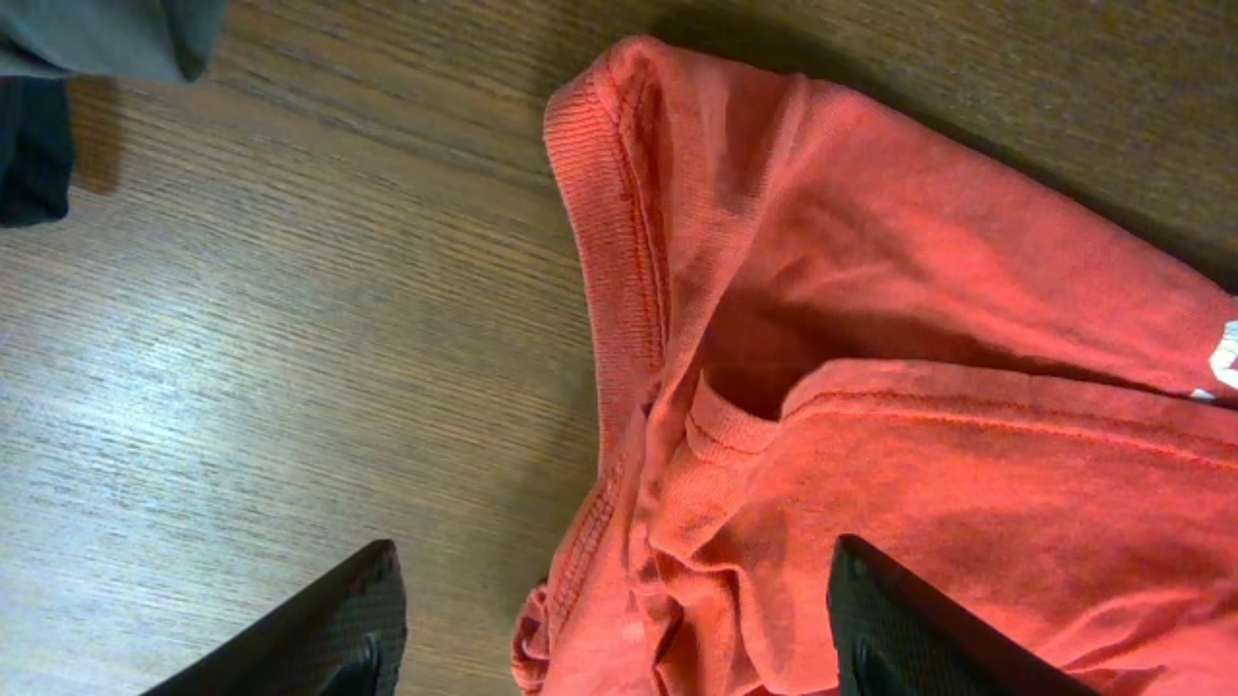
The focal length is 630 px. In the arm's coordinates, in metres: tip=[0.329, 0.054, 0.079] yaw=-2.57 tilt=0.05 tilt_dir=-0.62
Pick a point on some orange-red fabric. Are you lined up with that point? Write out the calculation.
Orange-red fabric: at (904, 350)
Where the gripper would land: (624, 363)
Error right in the image ≈ 0.076 m
Error up in the image ≈ 0.001 m
Image right, in the arm's axes = (cos(yaw), sin(yaw)) = (cos(-2.57), sin(-2.57)) = (-0.841, -0.541)
Image up, in the arm's axes = (-sin(yaw), cos(yaw)) = (0.541, -0.841)
Move = error right × image right + error up × image up = 0.076 × (-0.841, -0.541) + 0.001 × (0.541, -0.841) = (-0.063, -0.042) m
Target = tip + move = (0.329, 0.054) + (-0.063, -0.042) = (0.266, 0.012) m
Length of the move = √((-0.063)² + (-0.042)²) = 0.076 m
Lined up (within 0.02 m)? 0.076 ≥ 0.02, so no
